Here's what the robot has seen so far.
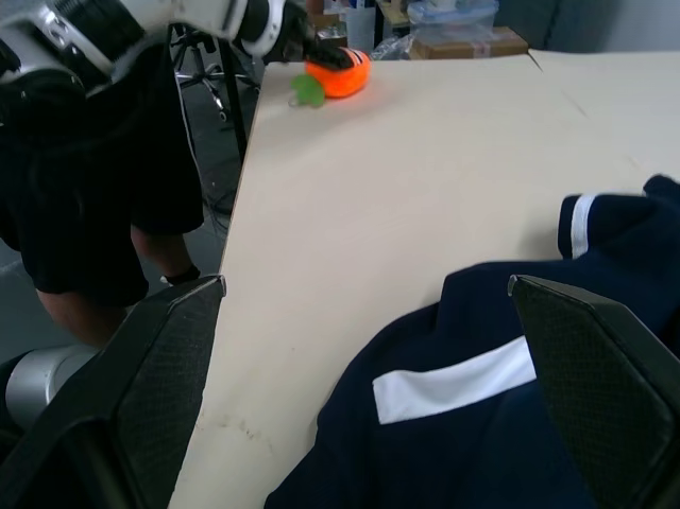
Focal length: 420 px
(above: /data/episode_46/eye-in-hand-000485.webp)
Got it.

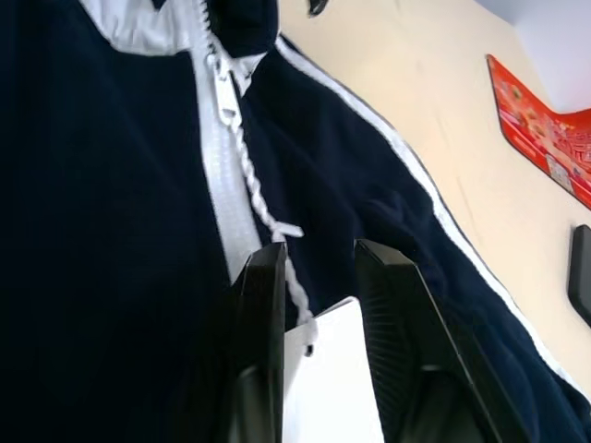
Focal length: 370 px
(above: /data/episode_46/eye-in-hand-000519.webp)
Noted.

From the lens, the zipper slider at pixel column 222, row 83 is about 6.9 in away.
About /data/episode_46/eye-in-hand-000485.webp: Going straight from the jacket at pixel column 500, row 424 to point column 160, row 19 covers 15.1 in.
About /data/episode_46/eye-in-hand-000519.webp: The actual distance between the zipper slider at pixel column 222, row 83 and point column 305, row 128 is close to 2.6 in.
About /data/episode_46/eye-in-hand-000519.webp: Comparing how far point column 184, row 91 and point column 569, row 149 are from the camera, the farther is point column 569, row 149.
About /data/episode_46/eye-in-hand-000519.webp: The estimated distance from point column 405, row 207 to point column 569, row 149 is 19.1 in.
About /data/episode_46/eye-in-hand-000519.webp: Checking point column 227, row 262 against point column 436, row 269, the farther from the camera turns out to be point column 436, row 269.
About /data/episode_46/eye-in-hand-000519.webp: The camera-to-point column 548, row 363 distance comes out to 10.2 in.
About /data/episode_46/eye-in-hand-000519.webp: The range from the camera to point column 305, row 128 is 8.9 in.
